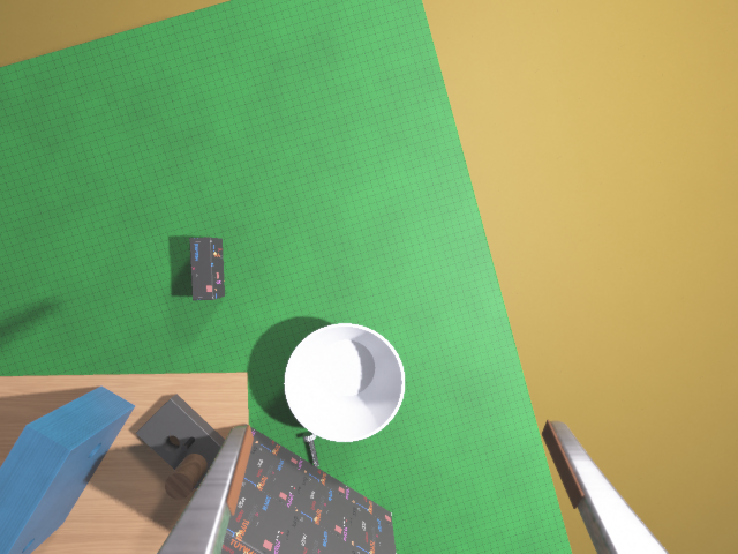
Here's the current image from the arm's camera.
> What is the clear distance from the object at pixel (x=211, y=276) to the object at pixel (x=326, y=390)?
around 3.8 in
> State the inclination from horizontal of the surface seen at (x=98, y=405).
around 90°
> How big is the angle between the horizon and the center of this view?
around 86°
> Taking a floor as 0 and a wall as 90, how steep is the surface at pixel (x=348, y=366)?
around 0°
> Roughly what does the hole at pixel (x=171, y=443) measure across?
around 0.7 in
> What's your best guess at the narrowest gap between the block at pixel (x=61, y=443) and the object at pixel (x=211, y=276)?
around 5.7 in
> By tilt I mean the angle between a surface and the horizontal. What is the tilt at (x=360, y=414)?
around 63°
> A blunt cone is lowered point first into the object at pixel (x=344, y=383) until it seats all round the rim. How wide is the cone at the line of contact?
around 4.4 in
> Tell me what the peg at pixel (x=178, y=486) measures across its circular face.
around 1.1 in
